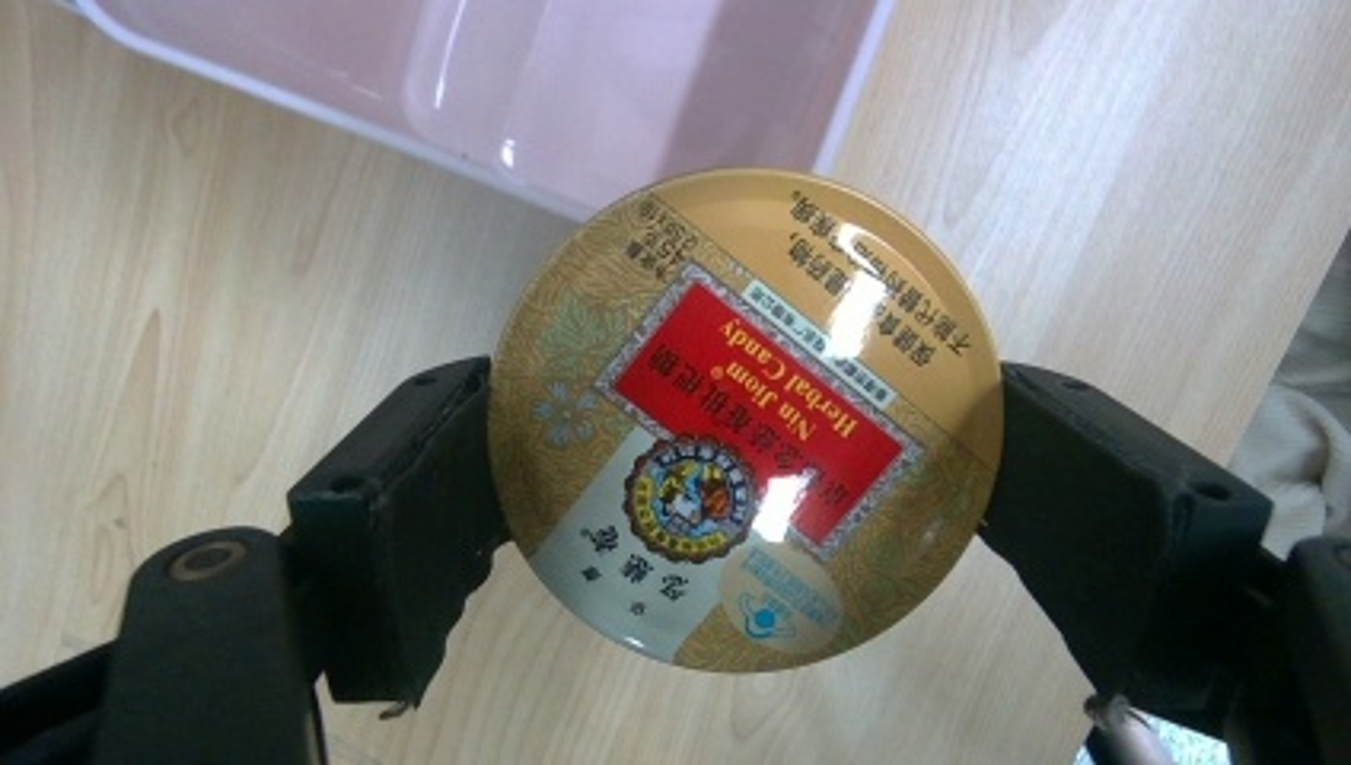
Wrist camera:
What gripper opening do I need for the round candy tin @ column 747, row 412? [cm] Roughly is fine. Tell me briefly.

Probably around 7 cm.

